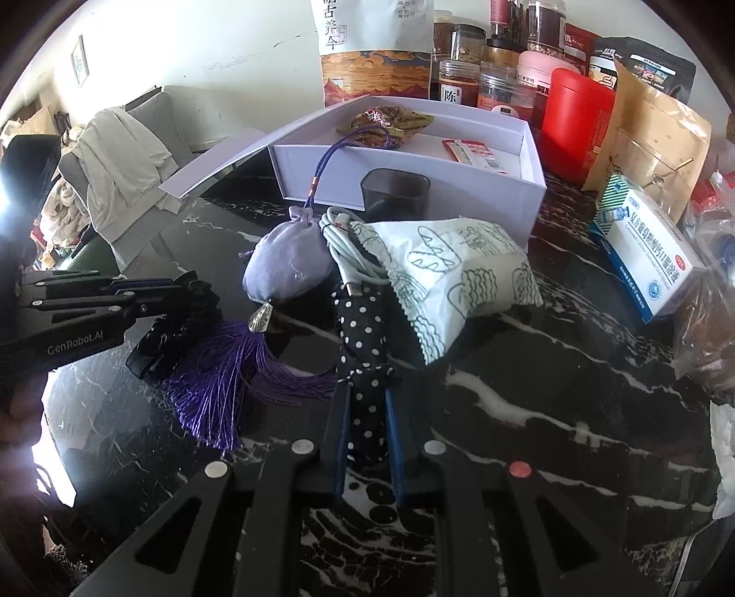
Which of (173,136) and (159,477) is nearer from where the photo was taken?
(159,477)

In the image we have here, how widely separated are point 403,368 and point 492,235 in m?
0.085

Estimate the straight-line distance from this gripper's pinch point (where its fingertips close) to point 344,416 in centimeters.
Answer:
3.8

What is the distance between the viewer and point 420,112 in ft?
1.019

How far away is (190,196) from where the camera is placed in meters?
0.722

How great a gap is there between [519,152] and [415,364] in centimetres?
34.0

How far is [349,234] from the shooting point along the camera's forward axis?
15.0 cm

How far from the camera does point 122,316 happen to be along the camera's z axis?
0.340 ft

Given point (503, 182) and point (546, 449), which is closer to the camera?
point (546, 449)

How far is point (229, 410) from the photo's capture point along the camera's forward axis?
5.26 inches

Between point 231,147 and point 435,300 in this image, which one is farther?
point 231,147

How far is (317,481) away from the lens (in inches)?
2.57

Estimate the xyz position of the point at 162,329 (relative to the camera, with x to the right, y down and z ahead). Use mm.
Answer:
(-123, 8, 139)

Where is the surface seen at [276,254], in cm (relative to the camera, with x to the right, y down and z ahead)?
(-5.1, -3.6, 15.4)

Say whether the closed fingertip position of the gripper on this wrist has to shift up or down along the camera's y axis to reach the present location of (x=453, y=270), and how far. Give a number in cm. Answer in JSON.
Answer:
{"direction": "up", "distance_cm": 5.7}

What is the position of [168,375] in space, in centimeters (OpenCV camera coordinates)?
(-12.7, 3.8, 14.8)

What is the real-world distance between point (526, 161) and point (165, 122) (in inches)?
39.77

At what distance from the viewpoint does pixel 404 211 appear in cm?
17.3

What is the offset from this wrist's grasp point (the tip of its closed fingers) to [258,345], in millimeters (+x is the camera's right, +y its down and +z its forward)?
(-61, -21, 20)

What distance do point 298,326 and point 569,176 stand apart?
1.215ft

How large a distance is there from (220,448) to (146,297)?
93 millimetres

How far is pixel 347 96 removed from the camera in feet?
1.099

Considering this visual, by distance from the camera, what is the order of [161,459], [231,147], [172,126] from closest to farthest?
[161,459] → [231,147] → [172,126]

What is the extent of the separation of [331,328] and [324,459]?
0.099 m

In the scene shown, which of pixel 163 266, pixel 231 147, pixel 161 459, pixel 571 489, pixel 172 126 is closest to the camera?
pixel 571 489

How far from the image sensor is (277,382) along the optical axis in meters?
0.146

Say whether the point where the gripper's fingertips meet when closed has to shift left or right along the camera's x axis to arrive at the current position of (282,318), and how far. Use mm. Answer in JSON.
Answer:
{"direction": "left", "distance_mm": 53}
